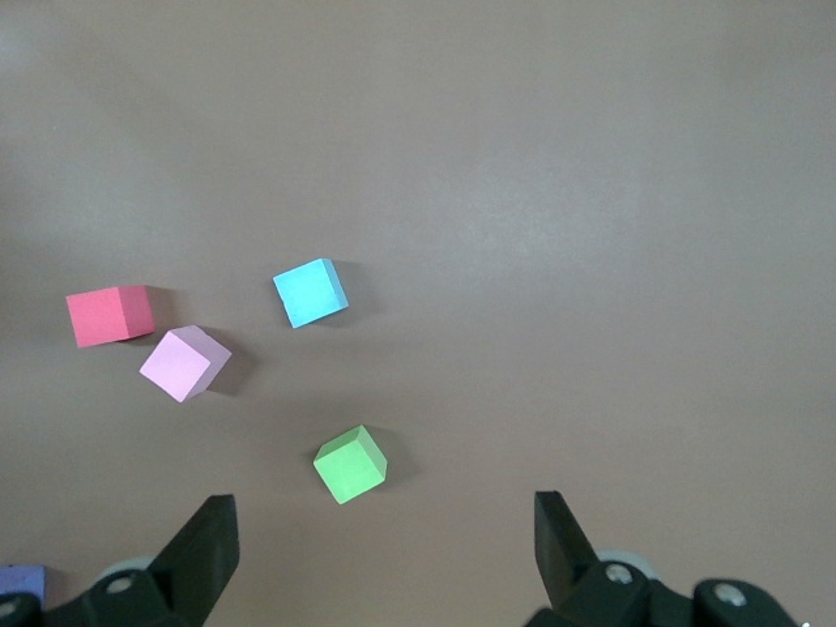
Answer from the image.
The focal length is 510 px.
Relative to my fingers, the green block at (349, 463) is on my left.
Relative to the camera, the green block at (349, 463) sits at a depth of 57.3 centimetres.
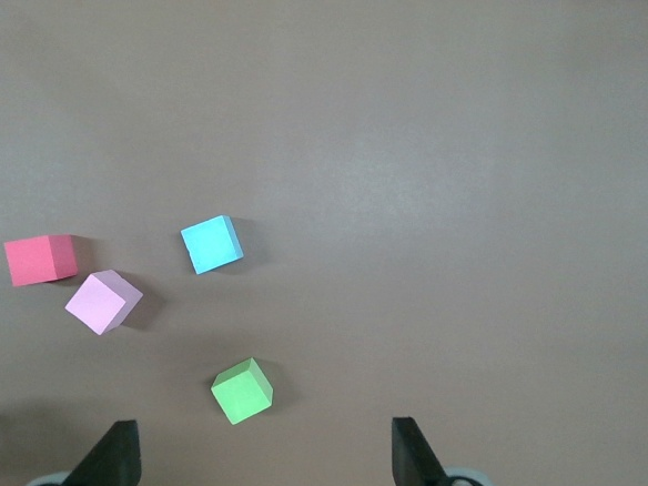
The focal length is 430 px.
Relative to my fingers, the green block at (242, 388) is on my left.
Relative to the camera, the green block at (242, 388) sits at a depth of 57.3 centimetres.
